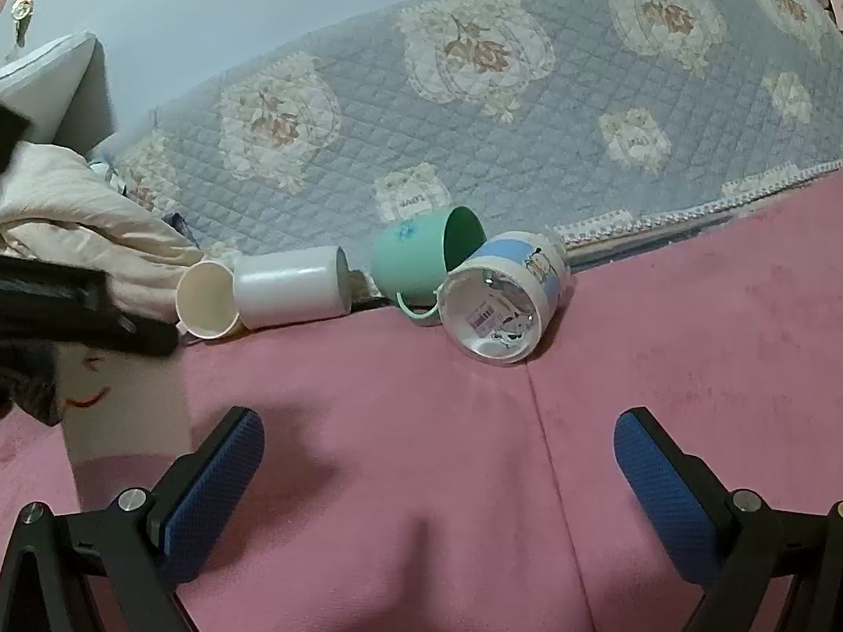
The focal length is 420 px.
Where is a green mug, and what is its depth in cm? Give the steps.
Pixel: (415, 253)
Edges: (395, 302), (448, 208)
Size in the image = sqrt((448 - 395)**2 + (302 - 208)**2) = 108 px
True size ~ 9.6 cm
Distance = focal length * true size / size in the image = 420 * 9.6 / 108 = 37.3 cm
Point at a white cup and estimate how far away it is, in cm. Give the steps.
Pixel: (304, 284)
Edges: (287, 252), (296, 322)
Size in the image = sqrt((296 - 287)**2 + (322 - 252)**2) = 71 px
True size ~ 7.1 cm
Distance = focal length * true size / size in the image = 420 * 7.1 / 71 = 42.0 cm
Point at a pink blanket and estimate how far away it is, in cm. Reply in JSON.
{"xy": [438, 541], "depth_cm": 16.1}
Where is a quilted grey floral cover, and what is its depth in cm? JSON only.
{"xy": [595, 108], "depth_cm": 47.0}
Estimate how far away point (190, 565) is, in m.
0.060
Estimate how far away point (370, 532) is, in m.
0.168
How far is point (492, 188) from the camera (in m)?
0.487
